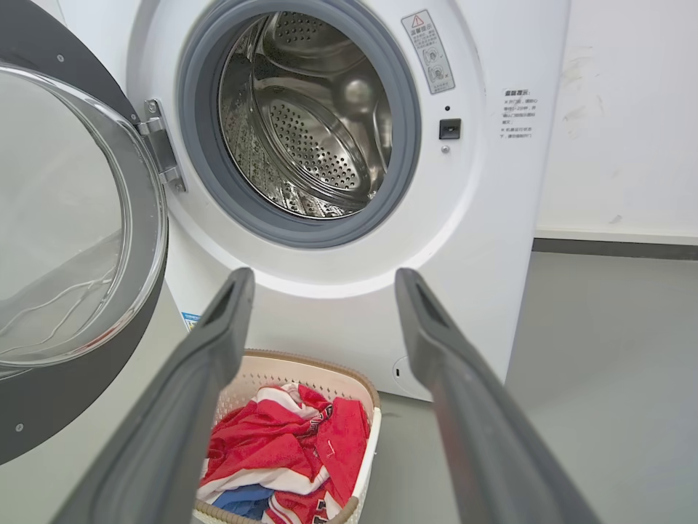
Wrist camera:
Please verify whether the lens is less than 100 centimeters from the point at column 343, row 459. Write 1 for yes and 0 for no.
1
What depth would a depth sensor at the camera report for the point at column 333, row 151? Give it in cm. Number only.
85.4
Judge whether the point at column 571, row 175 lies more than 48 centimeters away from the camera. Write 1 for yes and 0 for no.
1
What's the camera's distance to the point at column 473, row 441? Give it in cm. Number only.
6.6
Could you work out the distance between the point at column 343, row 459 and the point at column 333, row 151? Give it in cm. Number only.
64.5
Between the point at column 473, row 441 and the point at column 465, row 314, what's the distance? Give it in cm. Number only.
47.0
Where along the depth axis is the point at column 472, row 274, counting from the camera? Give it in cm. Number only.
47.8
Less than 20 centimeters between the lens and the point at column 363, row 378? Write 1 for yes and 0 for no.
0
